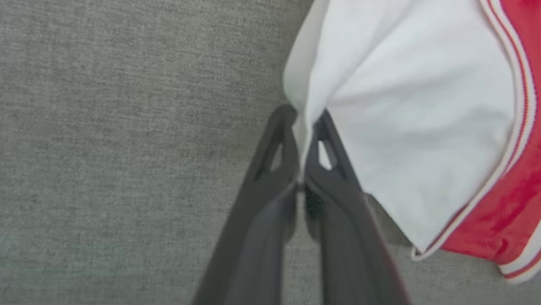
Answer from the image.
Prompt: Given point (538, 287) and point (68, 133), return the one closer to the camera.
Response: point (68, 133)

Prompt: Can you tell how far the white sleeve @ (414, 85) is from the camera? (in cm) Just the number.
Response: 15.1

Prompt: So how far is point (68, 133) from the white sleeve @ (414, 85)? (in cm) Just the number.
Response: 12.2

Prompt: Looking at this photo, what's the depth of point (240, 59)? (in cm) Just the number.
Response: 14.8

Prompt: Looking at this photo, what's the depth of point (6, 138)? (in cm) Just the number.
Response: 13.0

